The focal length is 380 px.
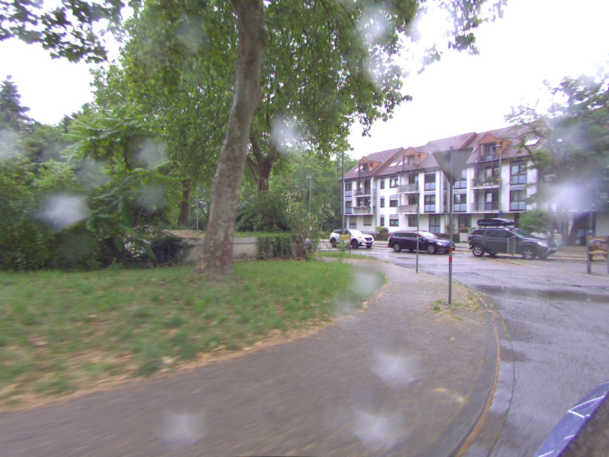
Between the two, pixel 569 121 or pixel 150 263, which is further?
pixel 569 121

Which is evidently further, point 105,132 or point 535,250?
point 535,250

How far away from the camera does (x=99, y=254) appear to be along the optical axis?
1085 centimetres

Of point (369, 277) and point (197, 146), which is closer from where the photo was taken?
point (369, 277)

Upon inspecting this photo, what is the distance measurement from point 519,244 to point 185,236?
16058 mm

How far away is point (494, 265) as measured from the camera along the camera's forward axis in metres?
16.8

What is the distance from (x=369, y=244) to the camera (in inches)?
1257

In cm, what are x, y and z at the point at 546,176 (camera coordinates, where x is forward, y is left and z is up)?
(3418, -2073, 430)

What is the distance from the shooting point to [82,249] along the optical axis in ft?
34.8

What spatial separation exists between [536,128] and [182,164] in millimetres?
27954

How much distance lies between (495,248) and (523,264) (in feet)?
16.7

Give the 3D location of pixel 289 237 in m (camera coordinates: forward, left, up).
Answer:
(15.72, 0.66, -0.35)

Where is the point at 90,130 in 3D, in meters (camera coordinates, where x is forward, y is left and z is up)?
(11.01, 6.50, 2.85)

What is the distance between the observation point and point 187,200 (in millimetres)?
13088

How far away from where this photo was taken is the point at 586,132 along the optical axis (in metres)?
29.2

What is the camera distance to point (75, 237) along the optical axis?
10.7m

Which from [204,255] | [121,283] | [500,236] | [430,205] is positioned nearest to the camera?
[121,283]

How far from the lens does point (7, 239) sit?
9.79 m

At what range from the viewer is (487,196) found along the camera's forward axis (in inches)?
1787

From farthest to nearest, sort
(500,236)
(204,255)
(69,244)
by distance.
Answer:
1. (500,236)
2. (69,244)
3. (204,255)

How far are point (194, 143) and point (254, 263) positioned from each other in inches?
390

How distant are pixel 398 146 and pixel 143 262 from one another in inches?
2182

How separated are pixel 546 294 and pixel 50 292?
35.2 feet
